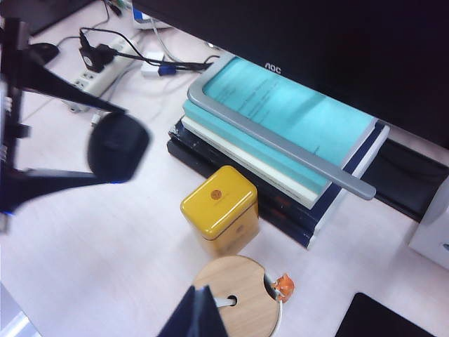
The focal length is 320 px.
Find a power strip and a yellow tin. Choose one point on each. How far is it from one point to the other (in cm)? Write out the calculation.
Power strip: pixel (94, 83), depth ~ 64.4 cm
Yellow tin: pixel (220, 208), depth ~ 36.6 cm
Offset across the image ~ 33.8 cm
Depth offset = 64.4 - 36.6 = 27.8 cm
Total distance = sqrt(offset across the image**2 + depth offset**2) = sqrt(33.8**2 + 27.8**2) = 43.8 cm
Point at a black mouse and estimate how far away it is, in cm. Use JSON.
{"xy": [47, 52], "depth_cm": 74.0}
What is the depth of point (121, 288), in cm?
46.3
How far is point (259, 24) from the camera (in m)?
0.360
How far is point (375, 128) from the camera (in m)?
0.505
